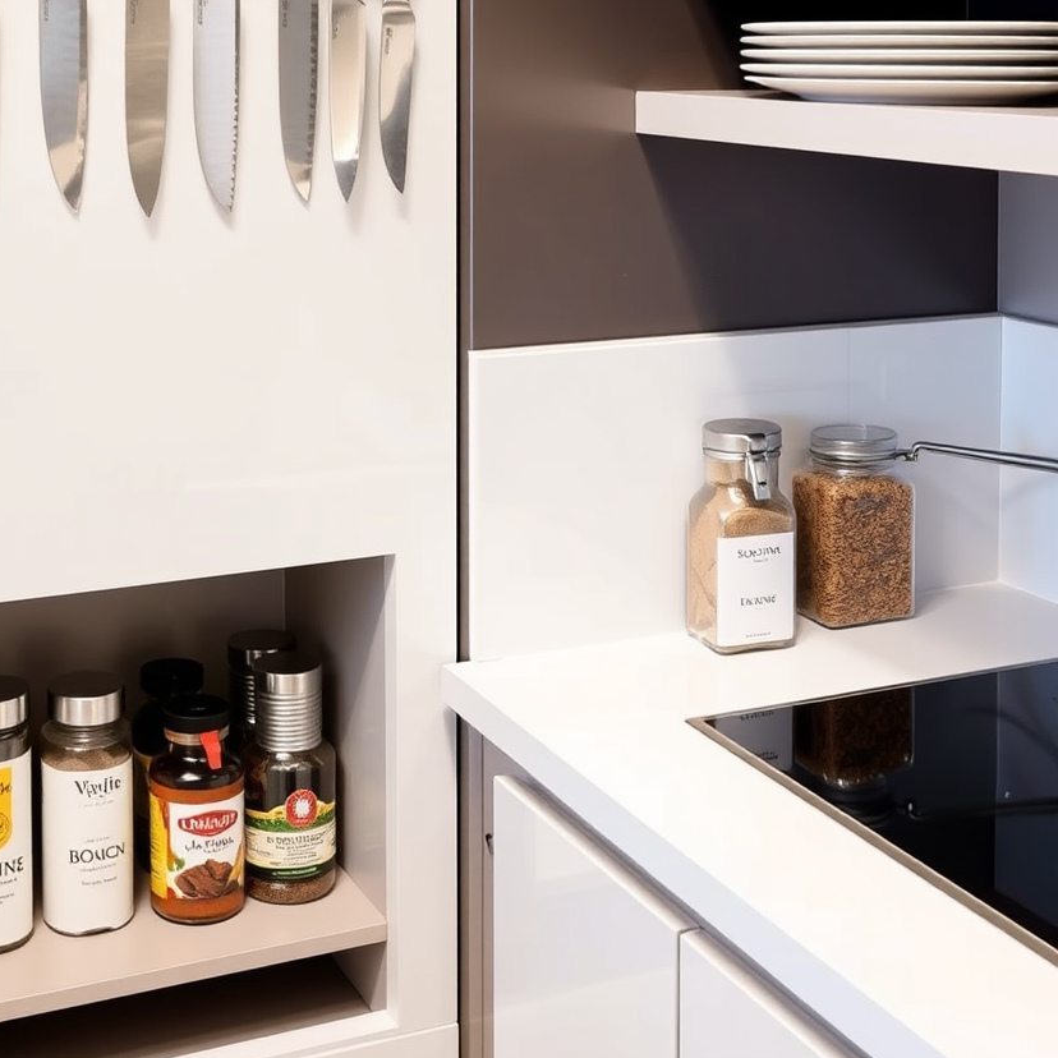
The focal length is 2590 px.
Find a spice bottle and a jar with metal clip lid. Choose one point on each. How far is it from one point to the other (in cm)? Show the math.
Spice bottle: at (87, 805), depth ≈ 185.9 cm
Jar with metal clip lid: at (741, 541), depth ≈ 192.7 cm
Offset across the image ≈ 51.1 cm
Depth offset = 192.7 − 185.9 = 6.8 cm
Total distance = √(offset across the image² + depth offset²) = √(51.1² + 6.8²) = 51.6 cm
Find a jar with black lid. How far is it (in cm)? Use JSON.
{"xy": [198, 815], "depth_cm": 188.3}
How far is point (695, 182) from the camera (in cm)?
200.7
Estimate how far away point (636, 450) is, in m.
1.975
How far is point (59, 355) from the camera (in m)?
1.804
